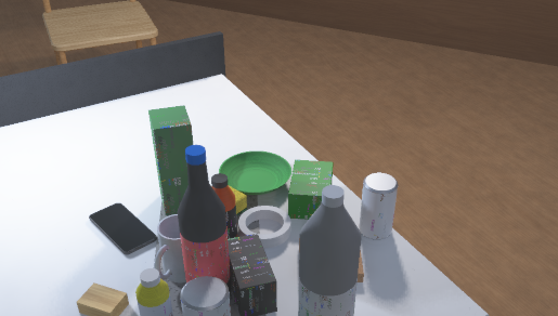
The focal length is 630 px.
Can you tell how far the can at (377, 206) is from the camera (inches)?
Answer:
46.3 inches.
Please tell me the depth of the bottle at (203, 223) as seen from the camera. Report lengths in inches.
Answer:
38.5 inches.
What's the range from the camera to point (79, 300) (inches)?
Answer:
42.0 inches.
distance from camera to point (247, 261) (inches)?
Answer:
42.2 inches.
